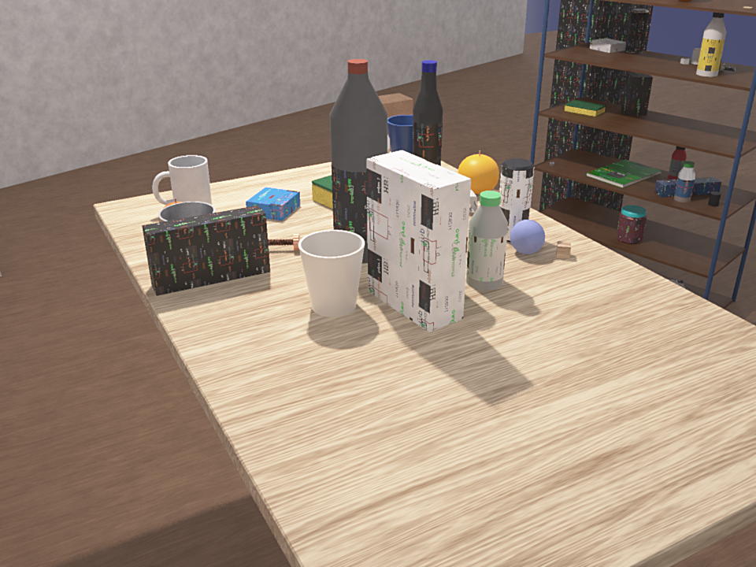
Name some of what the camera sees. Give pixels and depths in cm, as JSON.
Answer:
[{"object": "cup", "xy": [332, 272], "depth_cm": 103.5}]

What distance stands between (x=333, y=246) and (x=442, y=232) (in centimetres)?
19.4

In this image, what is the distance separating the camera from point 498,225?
1.104 m

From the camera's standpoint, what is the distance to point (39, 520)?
1.734 meters

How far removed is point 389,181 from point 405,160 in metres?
0.044

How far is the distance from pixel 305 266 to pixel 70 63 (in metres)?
3.110

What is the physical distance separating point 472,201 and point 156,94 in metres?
3.068

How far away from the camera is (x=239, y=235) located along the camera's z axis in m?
1.153

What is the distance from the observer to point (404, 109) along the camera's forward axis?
3483 millimetres

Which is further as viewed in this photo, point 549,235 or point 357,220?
point 549,235

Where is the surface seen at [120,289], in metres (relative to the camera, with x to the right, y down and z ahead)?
(-0.914, 0.021, 2.710)

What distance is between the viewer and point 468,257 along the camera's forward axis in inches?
45.04

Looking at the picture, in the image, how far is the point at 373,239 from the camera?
42.96 inches

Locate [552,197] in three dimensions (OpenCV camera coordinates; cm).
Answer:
(71.3, -35.2, 311.6)

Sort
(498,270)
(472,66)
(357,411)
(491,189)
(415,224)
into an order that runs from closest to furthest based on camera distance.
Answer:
1. (357,411)
2. (415,224)
3. (498,270)
4. (491,189)
5. (472,66)

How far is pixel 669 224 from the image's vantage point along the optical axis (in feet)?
10.483

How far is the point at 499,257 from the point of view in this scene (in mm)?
1128

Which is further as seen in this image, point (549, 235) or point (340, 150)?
point (549, 235)
